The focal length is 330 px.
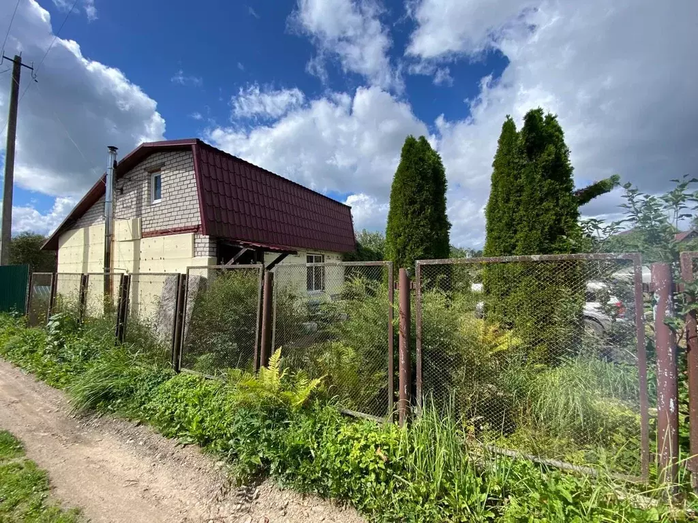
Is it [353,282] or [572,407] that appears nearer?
[572,407]

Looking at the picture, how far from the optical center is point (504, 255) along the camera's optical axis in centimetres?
585

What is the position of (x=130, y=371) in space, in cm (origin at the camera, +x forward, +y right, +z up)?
(511, -335, -169)

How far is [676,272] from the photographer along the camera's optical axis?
8.45 feet

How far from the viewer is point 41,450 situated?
3.67 m

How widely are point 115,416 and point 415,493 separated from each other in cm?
407

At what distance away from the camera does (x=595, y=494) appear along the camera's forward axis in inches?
83.4

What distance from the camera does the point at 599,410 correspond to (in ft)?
9.43

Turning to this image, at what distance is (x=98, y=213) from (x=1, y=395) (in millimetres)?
8308

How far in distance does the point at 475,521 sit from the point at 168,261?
9564 mm

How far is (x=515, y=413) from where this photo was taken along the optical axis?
3.27m

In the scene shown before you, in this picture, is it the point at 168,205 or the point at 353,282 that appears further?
the point at 168,205

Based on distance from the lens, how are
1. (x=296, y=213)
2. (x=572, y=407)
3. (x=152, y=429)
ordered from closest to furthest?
(x=572, y=407)
(x=152, y=429)
(x=296, y=213)

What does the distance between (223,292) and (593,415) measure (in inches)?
197

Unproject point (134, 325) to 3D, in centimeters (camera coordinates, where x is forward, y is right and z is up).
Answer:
(640, -411, -124)

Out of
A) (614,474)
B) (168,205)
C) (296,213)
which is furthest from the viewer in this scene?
(296,213)

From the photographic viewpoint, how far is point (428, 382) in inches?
138

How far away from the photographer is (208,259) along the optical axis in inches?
343

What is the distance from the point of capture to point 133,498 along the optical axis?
292cm

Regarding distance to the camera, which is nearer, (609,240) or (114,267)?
(609,240)

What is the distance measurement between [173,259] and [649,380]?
9992 mm

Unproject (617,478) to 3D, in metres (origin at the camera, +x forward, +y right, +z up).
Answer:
(2.30, 1.85, -1.50)

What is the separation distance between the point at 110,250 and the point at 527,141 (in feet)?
39.3
